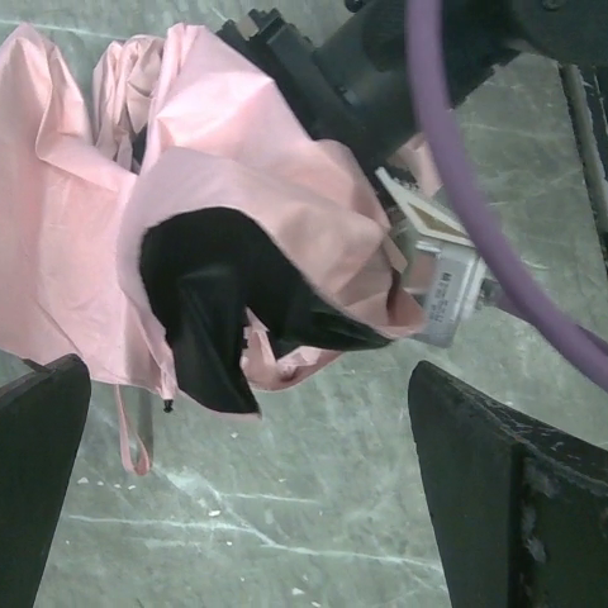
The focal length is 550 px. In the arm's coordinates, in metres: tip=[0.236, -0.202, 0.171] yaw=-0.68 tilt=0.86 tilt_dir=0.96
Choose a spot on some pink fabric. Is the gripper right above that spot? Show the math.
Pink fabric: pixel (1, 250)
Spot straight below the gripper: (286, 330)
Offset right in the image ≈ -0.112 m
Offset up in the image ≈ 0.039 m
Image right, in the arm's axes = (cos(yaw), sin(yaw)) = (cos(-0.68), sin(-0.68)) = (0.778, -0.629)
Image up, in the arm's axes = (-sin(yaw), cos(yaw)) = (0.629, 0.778)
Move = offset right · image right + offset up · image up = -0.112 · (0.778, -0.629) + 0.039 · (0.629, 0.778) = (-0.063, 0.101) m
Target = tip + move = (0.236, -0.202) + (-0.063, 0.101) = (0.173, -0.101) m
Distance to move = √((-0.063)² + 0.101²) = 0.119 m
Lined up (within 0.02 m)? 0.119 ≥ 0.02, so no
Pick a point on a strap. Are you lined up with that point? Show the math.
Strap: pixel (139, 469)
Spot straight below the gripper: (286, 330)
Offset right in the image ≈ -0.087 m
Offset up in the image ≈ -0.085 m
Image right, in the arm's axes = (cos(yaw), sin(yaw)) = (cos(-0.68), sin(-0.68)) = (0.778, -0.629)
Image up, in the arm's axes = (-sin(yaw), cos(yaw)) = (0.629, 0.778)
Move = offset right · image right + offset up · image up = -0.087 · (0.778, -0.629) + (-0.085) · (0.629, 0.778) = (-0.121, -0.011) m
Target = tip + move = (0.236, -0.202) + (-0.121, -0.011) = (0.115, -0.213) m
Distance to move = √((-0.121)² + (-0.011)²) = 0.121 m
Lined up (within 0.02 m)? 0.121 ≥ 0.02, so no
